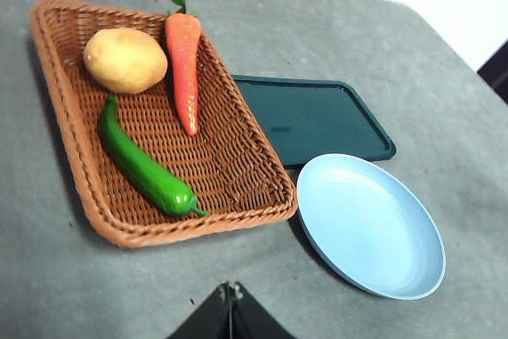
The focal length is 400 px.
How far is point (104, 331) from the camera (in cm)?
30.9
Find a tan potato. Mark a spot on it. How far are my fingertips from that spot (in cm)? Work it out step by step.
Where the fingertips would meet: pixel (234, 311), depth ≈ 12.3 cm
Tan potato: pixel (124, 60), depth ≈ 39.9 cm
Forward = object depth - fingertip depth = 39.9 - 12.3 = 27.6 cm
Right of the fingertips ≈ -10.5 cm
Down from the fingertips ≈ -18.1 cm
Straight-line distance = √(forward² + right² + down²) = √(27.6² + (-10.5)² + (-18.1)²) = 34.6 cm
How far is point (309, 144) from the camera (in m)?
0.547
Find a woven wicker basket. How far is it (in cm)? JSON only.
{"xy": [92, 187], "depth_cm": 30.4}
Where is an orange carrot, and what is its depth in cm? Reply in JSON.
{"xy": [184, 65], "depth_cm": 44.5}
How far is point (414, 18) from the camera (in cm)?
103.4
